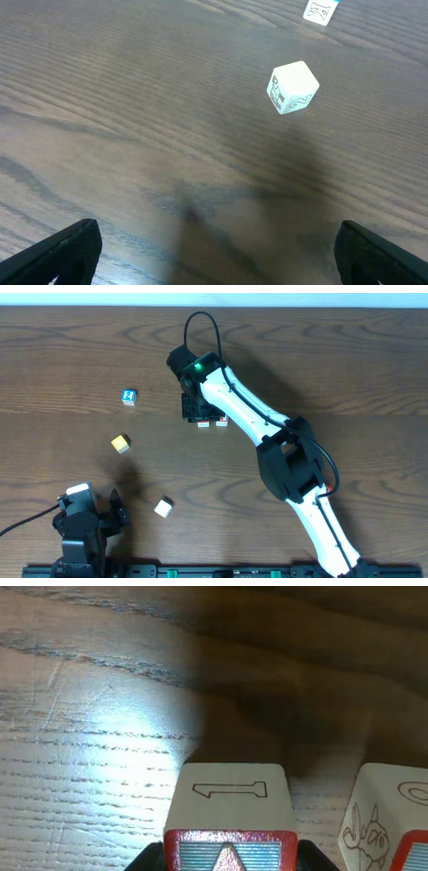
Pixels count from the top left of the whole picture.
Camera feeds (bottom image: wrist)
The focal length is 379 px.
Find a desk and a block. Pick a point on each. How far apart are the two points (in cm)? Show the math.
Desk: at (33, 641), depth ≈ 9.6 cm
Block: at (229, 804), depth ≈ 9.0 cm
Gap across the image ≈ 6.4 cm
Depth gap = 9.6 − 9.0 = 0.6 cm
Distance = √(gap across the image² + depth gap²) = √(6.4² + 0.6²) = 6.4 cm
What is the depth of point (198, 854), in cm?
8.4
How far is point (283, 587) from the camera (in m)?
0.09
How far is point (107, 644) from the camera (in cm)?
9.6
